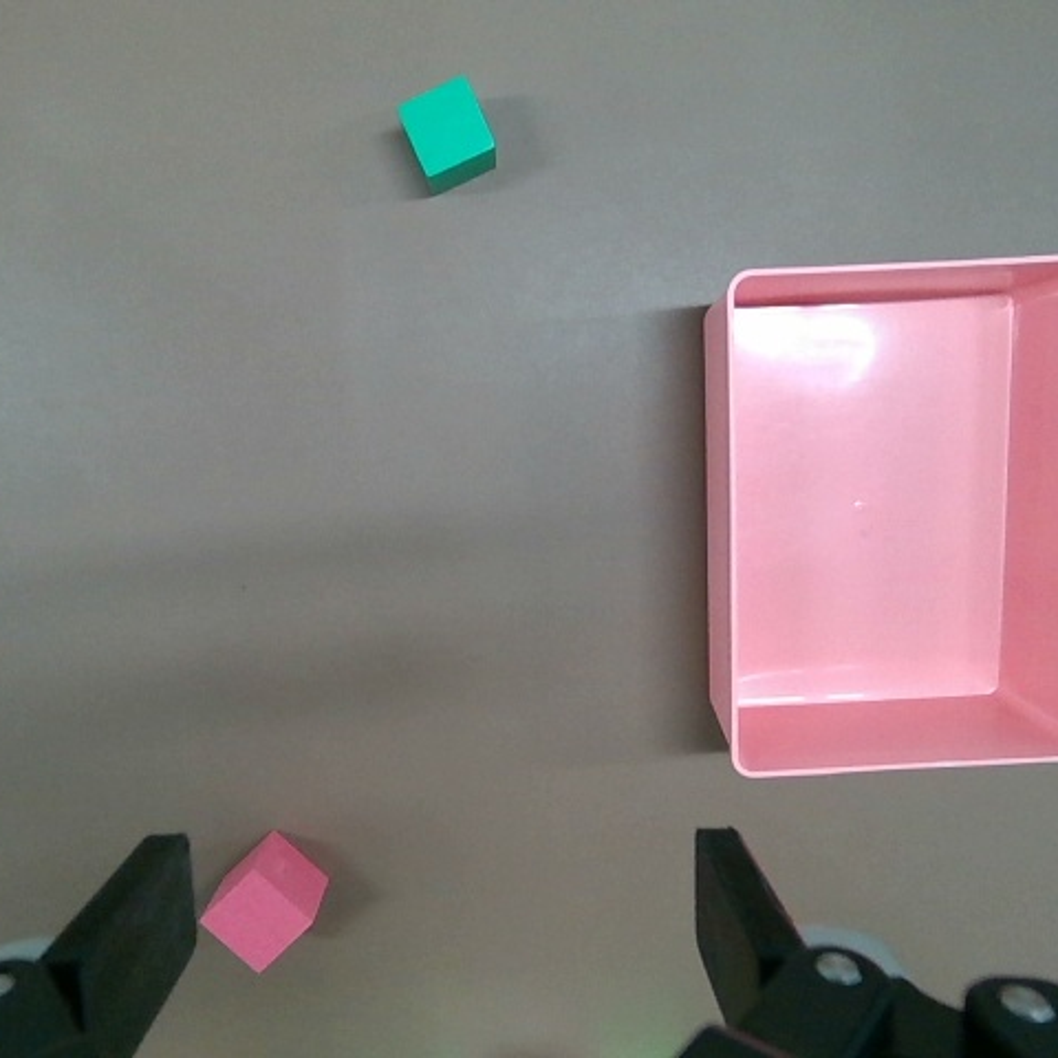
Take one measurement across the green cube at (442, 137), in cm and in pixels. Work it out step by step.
Real size ≈ 5.0 cm
Opposite edges: (415, 149), (486, 119)
Size in pixels = sqrt((486 - 415)^2 + (149 - 119)^2) = 77 px
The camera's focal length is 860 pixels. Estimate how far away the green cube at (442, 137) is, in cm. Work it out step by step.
Depth = focal length * real size / size in pixels = 860 * 5.0 / 77 = 55.8 cm
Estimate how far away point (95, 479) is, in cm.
62.8
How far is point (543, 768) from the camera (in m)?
0.662
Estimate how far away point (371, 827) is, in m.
0.671
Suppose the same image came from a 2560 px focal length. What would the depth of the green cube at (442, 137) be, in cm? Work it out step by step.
Depth = focal length * real size / size in pixels = 2560 * 5.0 / 77 = 166.2 cm
